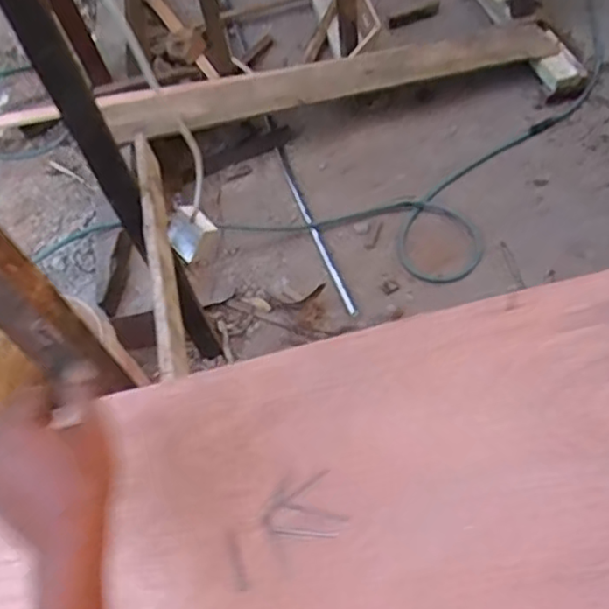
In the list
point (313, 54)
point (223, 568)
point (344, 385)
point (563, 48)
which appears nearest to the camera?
point (223, 568)

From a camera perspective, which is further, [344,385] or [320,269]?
[320,269]

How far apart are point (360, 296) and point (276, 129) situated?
0.76 metres

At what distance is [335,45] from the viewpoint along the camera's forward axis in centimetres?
235.4

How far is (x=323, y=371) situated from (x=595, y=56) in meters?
2.00

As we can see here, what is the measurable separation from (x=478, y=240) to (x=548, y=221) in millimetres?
186

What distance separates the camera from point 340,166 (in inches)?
79.57

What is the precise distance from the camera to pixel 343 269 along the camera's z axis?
1799mm

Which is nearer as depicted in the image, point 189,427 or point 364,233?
point 189,427

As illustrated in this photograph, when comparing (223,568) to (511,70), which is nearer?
(223,568)

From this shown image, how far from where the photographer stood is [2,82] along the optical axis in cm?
230.5

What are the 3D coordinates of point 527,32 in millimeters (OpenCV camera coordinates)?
(743, -907, 2134)

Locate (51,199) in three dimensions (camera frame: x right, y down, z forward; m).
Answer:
(-0.765, -0.318, 1.930)

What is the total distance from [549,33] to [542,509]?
6.578 ft

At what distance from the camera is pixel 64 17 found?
1870 millimetres

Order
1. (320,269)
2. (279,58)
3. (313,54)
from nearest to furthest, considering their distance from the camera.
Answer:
1. (320,269)
2. (313,54)
3. (279,58)

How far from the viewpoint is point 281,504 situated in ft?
1.75

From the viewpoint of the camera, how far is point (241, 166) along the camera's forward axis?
2063 millimetres

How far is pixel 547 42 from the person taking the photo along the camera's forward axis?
209.3cm

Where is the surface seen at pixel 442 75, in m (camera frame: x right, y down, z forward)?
(0.433, -0.719, 2.009)

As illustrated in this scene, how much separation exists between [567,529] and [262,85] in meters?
1.76

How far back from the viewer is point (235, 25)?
2.59m

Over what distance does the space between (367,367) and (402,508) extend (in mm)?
136
